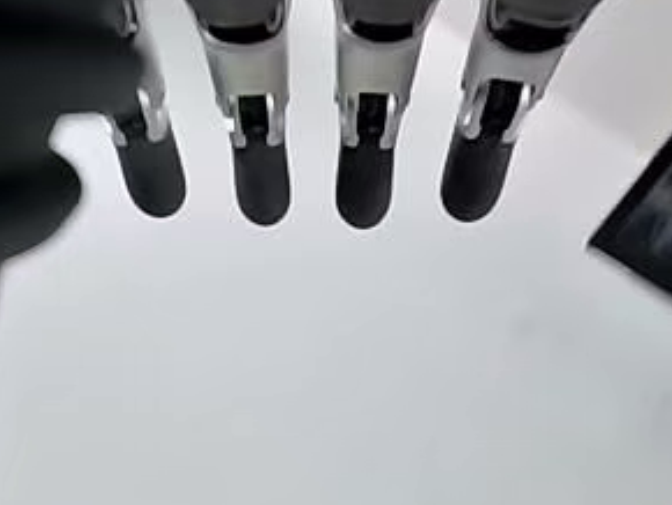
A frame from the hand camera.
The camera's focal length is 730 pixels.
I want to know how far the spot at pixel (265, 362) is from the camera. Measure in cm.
The camera is 79.3 centimetres from the spot at pixel (265, 362).
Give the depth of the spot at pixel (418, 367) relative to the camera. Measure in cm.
The spot at pixel (418, 367) sits about 84.0 centimetres away.
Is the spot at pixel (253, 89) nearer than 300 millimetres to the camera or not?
Yes.
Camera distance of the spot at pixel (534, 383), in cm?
87.0 centimetres from the camera.
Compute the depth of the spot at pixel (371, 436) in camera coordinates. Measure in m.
The camera is 0.774 metres from the spot at pixel (371, 436).
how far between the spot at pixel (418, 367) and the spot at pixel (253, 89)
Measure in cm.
70.0 centimetres or so.
